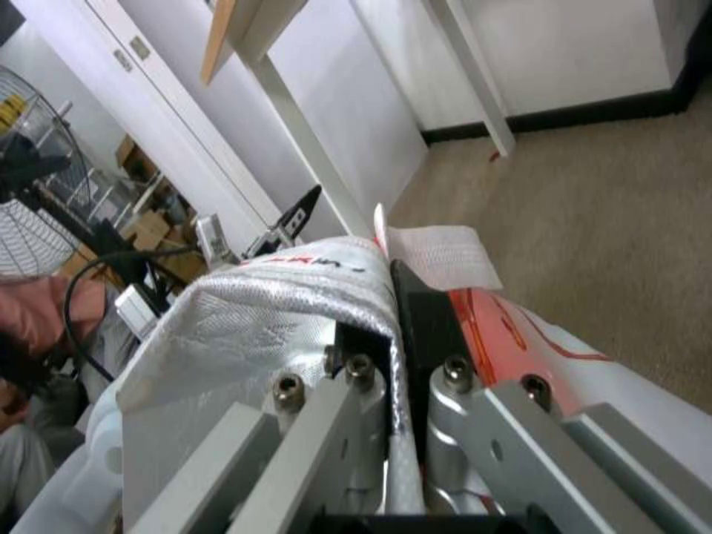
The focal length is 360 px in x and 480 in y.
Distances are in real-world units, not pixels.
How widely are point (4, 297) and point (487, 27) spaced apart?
1.742 meters

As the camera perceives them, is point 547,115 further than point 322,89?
No

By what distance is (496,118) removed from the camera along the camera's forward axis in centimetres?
111.1

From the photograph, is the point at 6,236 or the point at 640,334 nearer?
the point at 640,334

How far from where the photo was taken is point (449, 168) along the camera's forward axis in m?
1.356

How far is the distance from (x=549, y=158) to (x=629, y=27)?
0.954ft

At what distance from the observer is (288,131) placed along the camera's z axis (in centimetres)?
84.2

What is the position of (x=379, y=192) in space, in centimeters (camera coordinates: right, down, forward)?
(8.9, -24.1, 147.6)

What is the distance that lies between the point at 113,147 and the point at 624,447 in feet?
16.024

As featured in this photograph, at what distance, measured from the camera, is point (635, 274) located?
0.683 meters

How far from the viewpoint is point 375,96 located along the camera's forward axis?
55.77 inches

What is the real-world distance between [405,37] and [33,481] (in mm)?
1826

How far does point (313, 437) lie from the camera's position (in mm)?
71

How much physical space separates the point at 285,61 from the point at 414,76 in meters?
0.490

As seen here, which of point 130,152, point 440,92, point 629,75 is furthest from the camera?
point 130,152

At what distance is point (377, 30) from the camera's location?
1.352 metres

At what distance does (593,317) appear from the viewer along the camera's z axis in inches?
27.30

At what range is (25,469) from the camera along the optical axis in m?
1.311

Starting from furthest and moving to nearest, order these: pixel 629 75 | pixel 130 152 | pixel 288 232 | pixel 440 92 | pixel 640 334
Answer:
1. pixel 130 152
2. pixel 440 92
3. pixel 629 75
4. pixel 640 334
5. pixel 288 232

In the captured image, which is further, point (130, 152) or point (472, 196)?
point (130, 152)

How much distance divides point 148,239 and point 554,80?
303.0cm

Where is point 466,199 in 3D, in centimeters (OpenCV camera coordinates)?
(36.1, -17.8, 118.4)

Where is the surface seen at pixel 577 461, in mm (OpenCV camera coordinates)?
(39, 26, 64)
